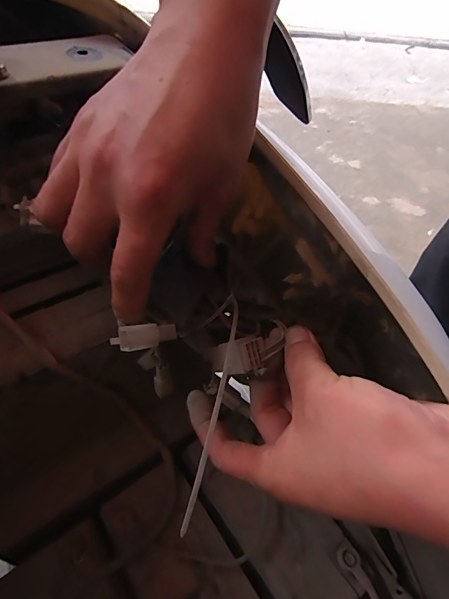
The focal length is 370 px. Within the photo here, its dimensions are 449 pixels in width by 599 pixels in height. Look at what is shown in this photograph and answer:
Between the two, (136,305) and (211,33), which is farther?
(136,305)

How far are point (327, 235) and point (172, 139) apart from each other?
0.181 meters

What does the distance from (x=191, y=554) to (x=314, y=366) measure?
0.199 meters

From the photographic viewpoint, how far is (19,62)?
0.210m

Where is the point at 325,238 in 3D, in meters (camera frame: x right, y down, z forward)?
(0.085, -0.051, 0.310)

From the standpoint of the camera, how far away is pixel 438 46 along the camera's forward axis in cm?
220.0

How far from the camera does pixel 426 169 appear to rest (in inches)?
60.86

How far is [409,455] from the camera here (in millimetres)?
140

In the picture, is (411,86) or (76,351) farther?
(411,86)

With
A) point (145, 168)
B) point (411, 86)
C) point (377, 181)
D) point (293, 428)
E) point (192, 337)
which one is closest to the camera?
point (145, 168)

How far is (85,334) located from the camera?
0.258 meters

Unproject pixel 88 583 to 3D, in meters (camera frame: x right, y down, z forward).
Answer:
(-0.097, 0.203, 0.263)

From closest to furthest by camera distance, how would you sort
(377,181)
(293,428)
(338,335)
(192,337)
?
(293,428)
(192,337)
(338,335)
(377,181)

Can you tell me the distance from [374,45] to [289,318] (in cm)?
254.7

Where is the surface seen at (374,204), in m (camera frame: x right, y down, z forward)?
(0.564, -0.357, 1.381)

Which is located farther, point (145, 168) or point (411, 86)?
point (411, 86)

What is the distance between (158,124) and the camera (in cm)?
16.0

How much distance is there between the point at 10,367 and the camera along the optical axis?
0.236 metres

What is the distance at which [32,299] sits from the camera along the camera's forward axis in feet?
0.854

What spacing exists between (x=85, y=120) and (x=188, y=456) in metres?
0.284

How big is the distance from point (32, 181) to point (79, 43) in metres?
0.093

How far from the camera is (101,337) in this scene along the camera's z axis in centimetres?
26.1

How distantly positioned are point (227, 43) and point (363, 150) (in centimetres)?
168.2
